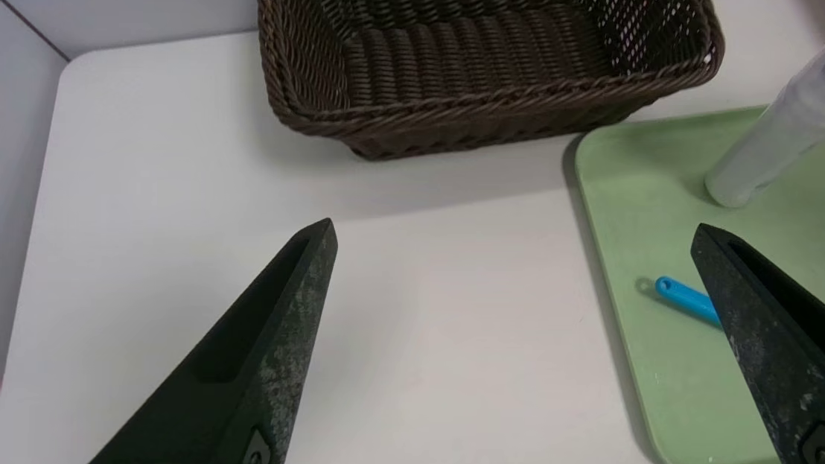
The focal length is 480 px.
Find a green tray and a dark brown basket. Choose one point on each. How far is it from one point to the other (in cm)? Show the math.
Green tray: pixel (822, 220), depth: about 37.4 cm
Dark brown basket: pixel (418, 66), depth: about 41.7 cm
Gap in the image plane: about 35.0 cm
Depth gap = 41.7 - 37.4 = 4.3 cm
Total distance = sqrt(gap in the image plane^2 + depth gap^2) = sqrt(35.0^2 + 4.3^2) = 35.3 cm
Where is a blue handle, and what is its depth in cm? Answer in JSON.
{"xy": [676, 291], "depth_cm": 33.2}
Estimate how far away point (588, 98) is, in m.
0.300
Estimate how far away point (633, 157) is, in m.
0.394
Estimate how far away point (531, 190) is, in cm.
38.6
